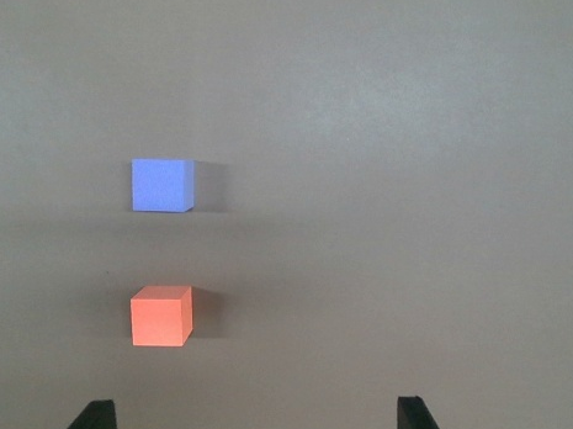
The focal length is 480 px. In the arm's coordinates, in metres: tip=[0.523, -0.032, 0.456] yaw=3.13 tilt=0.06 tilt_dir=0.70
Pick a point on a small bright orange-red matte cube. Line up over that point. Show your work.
Small bright orange-red matte cube: pixel (159, 313)
Going straight down, the gripper lands at: (292, 224)
Error right in the picture: about -0.162 m
Error up in the picture: about -0.100 m
Picture right, in the arm's axes = (cos(yaw), sin(yaw)) = (cos(3.13), sin(3.13)) = (-1.000, 0.012)
Picture up, in the arm's axes = (-sin(yaw), cos(yaw)) = (-0.012, -1.000)
Move = error right * picture right + error up * picture up = -0.162 * (-1.000, 0.012) + (-0.100) * (-0.012, -1.000) = (0.163, 0.098) m
Goal = tip + move = (0.523, -0.032) + (0.163, 0.098) = (0.686, 0.066) m
Distance to move = sqrt(0.163^2 + 0.098^2) = 0.190 m
Lined up before the move (within 0.02 m)? 0.190 >= 0.02, so no
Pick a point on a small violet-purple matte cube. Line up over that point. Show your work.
Small violet-purple matte cube: pixel (162, 185)
Going straight down, the gripper lands at: (292, 224)
Error right in the picture: about -0.149 m
Error up in the picture: about 0.056 m
Picture right, in the arm's axes = (cos(yaw), sin(yaw)) = (cos(3.13), sin(3.13)) = (-1.000, 0.012)
Picture up, in the arm's axes = (-sin(yaw), cos(yaw)) = (-0.012, -1.000)
Move = error right * picture right + error up * picture up = -0.149 * (-1.000, 0.012) + 0.056 * (-0.012, -1.000) = (0.148, -0.058) m
Goal = tip + move = (0.523, -0.032) + (0.148, -0.058) = (0.671, -0.090) m
Distance to move = sqrt(0.148^2 + (-0.058)^2) = 0.159 m
Lined up before the move (within 0.02 m)? 0.159 >= 0.02, so no
